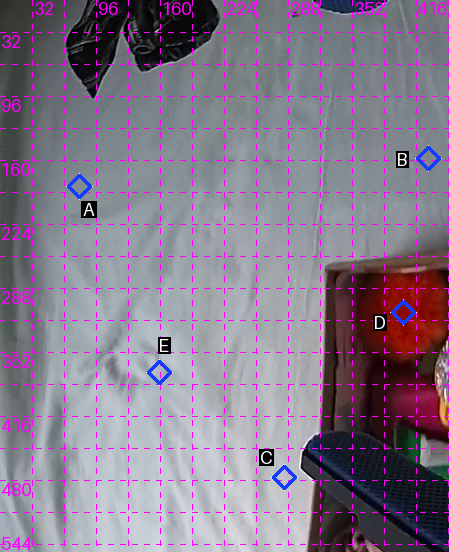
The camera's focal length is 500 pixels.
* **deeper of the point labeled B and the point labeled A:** the point labeled A
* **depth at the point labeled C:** 44.5 cm
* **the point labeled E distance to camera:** 52.4 cm
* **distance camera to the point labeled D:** 33.5 cm
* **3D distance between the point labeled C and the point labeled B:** 31.0 cm
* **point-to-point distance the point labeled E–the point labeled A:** 24.7 cm
